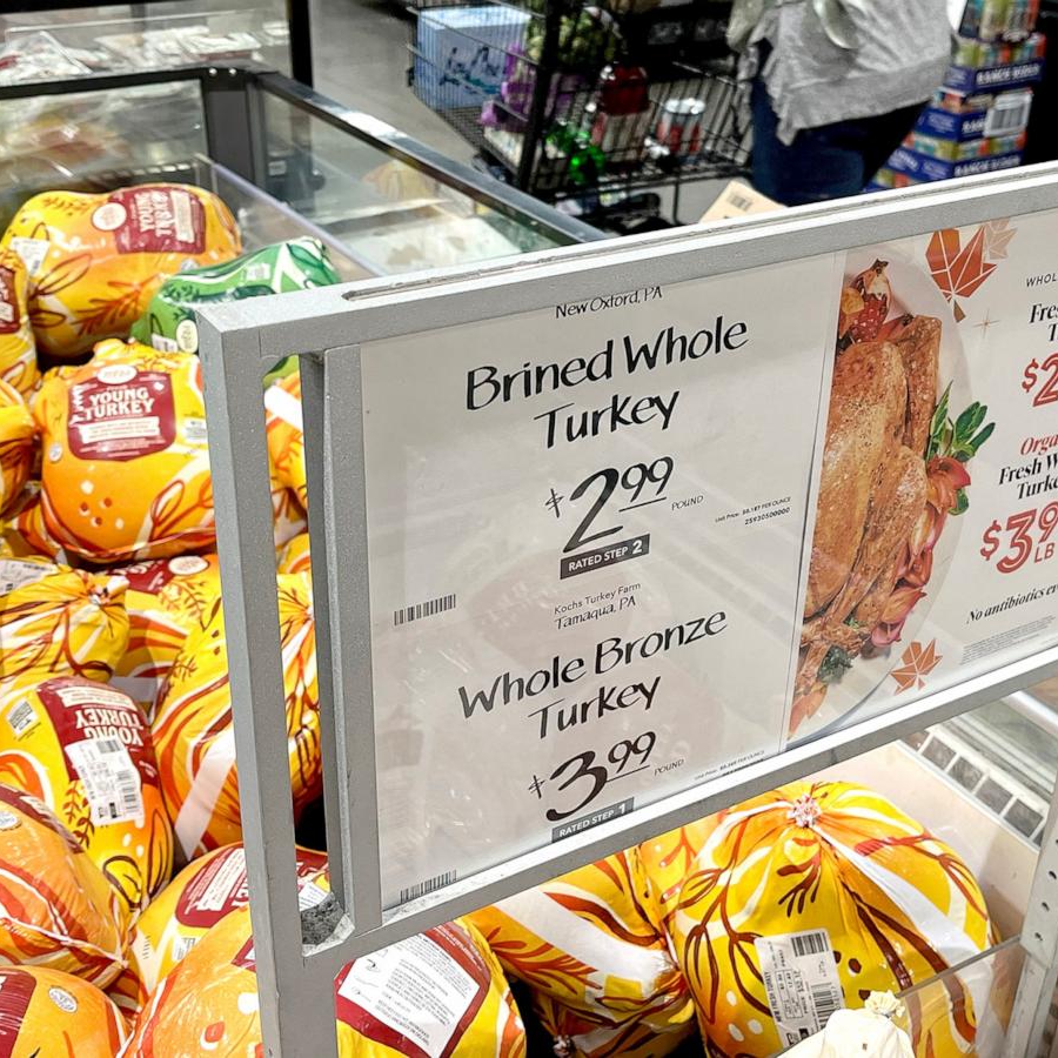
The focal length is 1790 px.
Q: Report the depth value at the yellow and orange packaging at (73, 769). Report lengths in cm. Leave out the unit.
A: 144.5
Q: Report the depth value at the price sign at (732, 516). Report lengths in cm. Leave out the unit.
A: 97.5
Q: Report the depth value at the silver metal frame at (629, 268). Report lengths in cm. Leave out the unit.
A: 87.6
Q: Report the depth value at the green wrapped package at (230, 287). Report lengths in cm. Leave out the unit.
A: 198.0
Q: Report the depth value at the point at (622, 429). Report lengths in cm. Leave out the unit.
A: 91.5
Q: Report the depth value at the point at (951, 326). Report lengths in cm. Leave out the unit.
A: 101.0
